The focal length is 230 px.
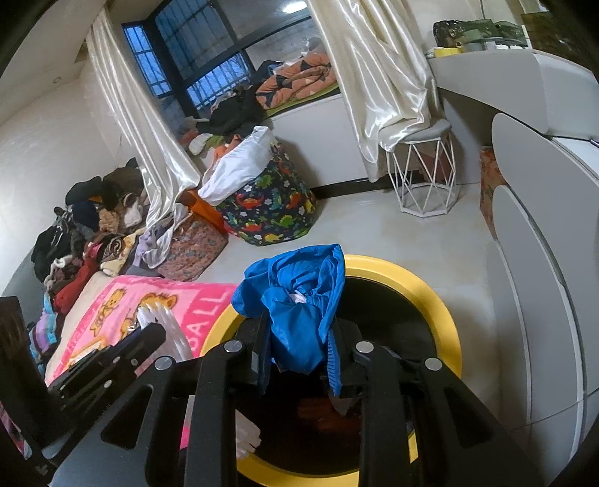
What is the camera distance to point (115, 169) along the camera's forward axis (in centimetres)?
154.2

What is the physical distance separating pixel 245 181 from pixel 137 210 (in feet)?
3.567

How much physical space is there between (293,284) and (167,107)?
278.4 cm

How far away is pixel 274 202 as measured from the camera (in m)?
1.157

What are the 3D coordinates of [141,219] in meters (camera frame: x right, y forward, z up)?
(-1.228, 1.494, 0.208)

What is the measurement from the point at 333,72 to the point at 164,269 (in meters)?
1.550

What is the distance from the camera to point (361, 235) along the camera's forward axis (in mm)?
1130

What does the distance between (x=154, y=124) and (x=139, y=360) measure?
6.084ft

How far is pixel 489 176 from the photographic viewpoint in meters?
0.654

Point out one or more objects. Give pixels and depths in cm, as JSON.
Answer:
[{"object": "bunched bright blue plastic bag", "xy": [299, 299], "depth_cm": 11.1}]

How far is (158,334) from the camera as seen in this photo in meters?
0.142

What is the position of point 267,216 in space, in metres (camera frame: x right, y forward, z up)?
(-0.161, 1.192, 0.155)

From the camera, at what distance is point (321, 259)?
0.399 ft

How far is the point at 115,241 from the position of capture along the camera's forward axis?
134.8 centimetres

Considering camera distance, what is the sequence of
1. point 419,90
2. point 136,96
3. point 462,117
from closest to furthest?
point 419,90 < point 462,117 < point 136,96

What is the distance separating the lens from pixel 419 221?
1015 mm

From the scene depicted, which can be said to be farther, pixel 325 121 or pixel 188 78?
pixel 188 78

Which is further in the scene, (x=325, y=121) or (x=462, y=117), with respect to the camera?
(x=325, y=121)
